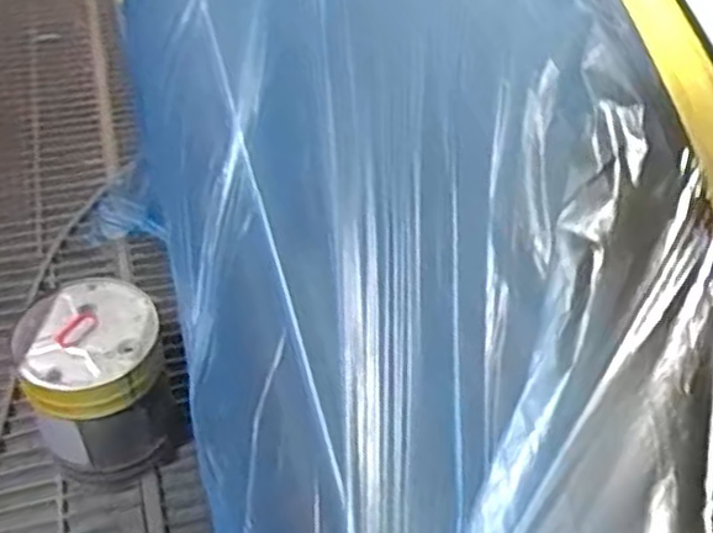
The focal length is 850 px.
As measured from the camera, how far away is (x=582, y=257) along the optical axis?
494 millimetres

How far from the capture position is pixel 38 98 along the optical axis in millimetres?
2321

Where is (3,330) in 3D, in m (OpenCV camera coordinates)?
(-0.774, 0.139, 1.862)

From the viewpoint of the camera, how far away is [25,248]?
80.13 inches

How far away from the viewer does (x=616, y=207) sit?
19.26 inches

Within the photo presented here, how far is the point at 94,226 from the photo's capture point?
2.044 metres

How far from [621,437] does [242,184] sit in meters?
0.567

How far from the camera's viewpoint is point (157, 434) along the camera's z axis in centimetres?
167.6

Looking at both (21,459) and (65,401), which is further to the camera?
(21,459)

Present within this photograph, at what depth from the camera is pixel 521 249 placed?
1.784 ft

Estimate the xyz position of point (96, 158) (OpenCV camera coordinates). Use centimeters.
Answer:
(-67.8, -28.2, 221.2)

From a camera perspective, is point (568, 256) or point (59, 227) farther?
point (59, 227)

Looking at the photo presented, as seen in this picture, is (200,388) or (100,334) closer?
(200,388)

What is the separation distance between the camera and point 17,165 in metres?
2.202

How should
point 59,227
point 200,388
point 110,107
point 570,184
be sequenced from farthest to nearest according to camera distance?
point 110,107 → point 59,227 → point 200,388 → point 570,184

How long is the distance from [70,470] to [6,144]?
997 millimetres

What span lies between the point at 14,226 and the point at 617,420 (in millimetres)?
1905

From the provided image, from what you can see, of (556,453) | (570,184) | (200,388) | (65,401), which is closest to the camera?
(556,453)

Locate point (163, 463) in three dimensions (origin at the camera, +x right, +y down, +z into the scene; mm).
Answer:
(-377, 384, 1664)

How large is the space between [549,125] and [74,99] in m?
2.002

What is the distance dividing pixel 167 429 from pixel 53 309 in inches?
13.47

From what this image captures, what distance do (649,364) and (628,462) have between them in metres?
0.050

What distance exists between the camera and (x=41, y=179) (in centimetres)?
216.8
